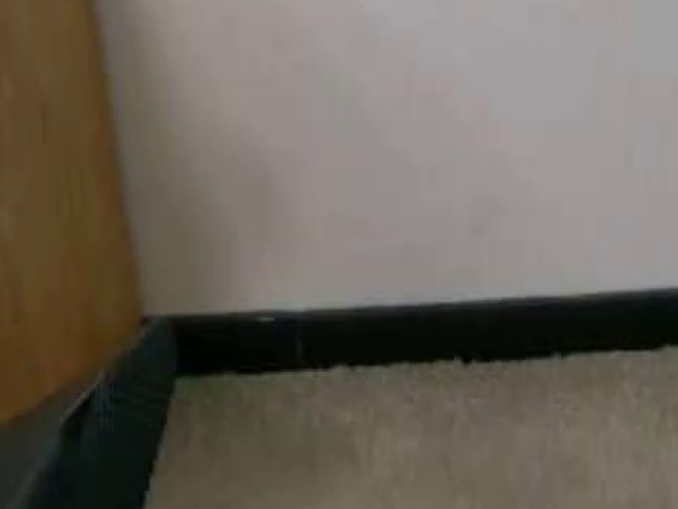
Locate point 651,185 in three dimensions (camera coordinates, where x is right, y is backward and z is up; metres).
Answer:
(0.298, -0.658, 0.048)

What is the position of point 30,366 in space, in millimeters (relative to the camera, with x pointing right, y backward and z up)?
(-217, -545, -59)

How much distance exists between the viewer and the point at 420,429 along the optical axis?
68.5cm

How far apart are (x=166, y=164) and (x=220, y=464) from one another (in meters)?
0.213

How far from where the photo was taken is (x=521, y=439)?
664 millimetres

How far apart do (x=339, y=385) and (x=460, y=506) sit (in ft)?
0.552

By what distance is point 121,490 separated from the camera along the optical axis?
117 millimetres

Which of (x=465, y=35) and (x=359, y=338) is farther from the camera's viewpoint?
(x=359, y=338)

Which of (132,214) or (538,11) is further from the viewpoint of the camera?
(132,214)

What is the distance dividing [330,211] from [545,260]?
0.699 ft

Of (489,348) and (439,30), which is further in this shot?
(489,348)

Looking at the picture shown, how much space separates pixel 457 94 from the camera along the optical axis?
64.4 cm

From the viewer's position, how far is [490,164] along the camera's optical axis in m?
0.666

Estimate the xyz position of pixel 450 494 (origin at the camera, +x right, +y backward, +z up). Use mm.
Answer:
(97, -629, -155)

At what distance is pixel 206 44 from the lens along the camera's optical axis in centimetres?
64.9

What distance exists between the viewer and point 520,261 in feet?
2.294

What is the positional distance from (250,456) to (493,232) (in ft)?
0.903

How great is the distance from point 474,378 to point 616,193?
0.645 feet

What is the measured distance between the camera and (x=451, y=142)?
0.661m

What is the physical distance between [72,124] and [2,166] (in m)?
0.108

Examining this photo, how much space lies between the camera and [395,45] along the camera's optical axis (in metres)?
0.633
